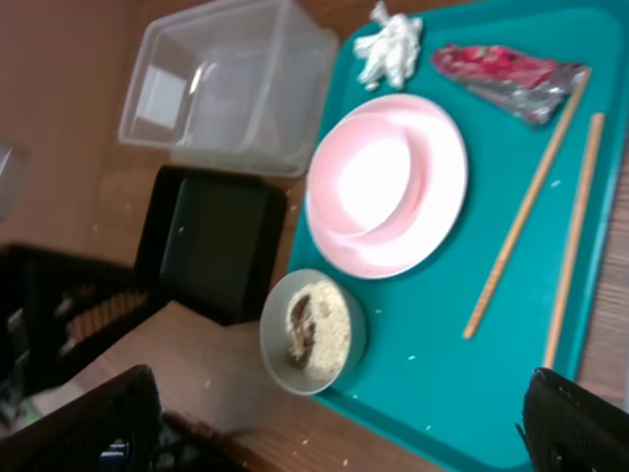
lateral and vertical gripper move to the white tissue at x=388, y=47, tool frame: 4.7 centimetres right, then 6.4 centimetres up
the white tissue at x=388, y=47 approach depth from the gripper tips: 40.2 centimetres
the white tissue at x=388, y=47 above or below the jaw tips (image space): above
